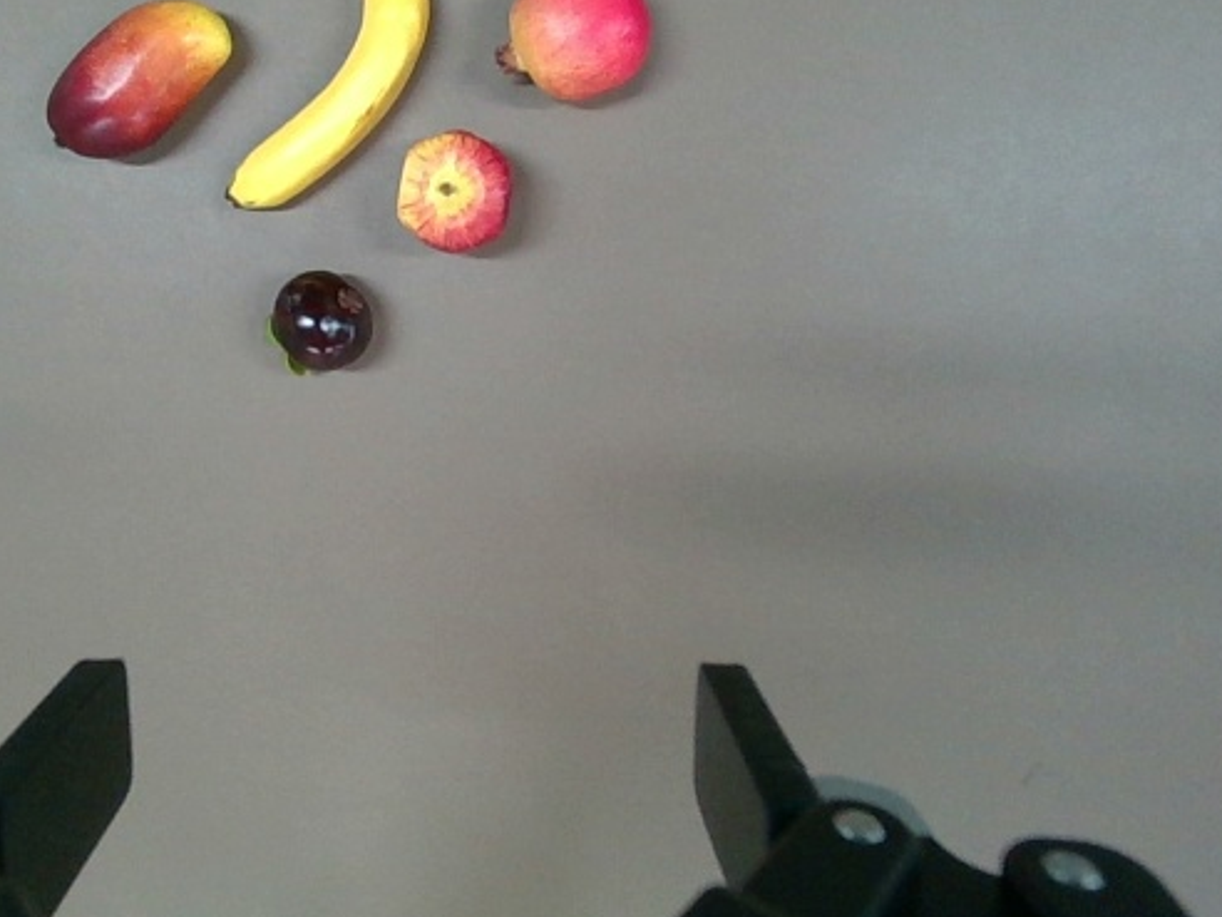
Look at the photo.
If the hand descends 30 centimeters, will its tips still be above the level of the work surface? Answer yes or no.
Yes.
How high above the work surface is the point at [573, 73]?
6.2 centimeters.
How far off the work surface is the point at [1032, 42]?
0.0 centimeters.
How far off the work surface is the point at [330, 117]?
3.9 centimeters.
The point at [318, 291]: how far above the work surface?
4.6 centimeters.
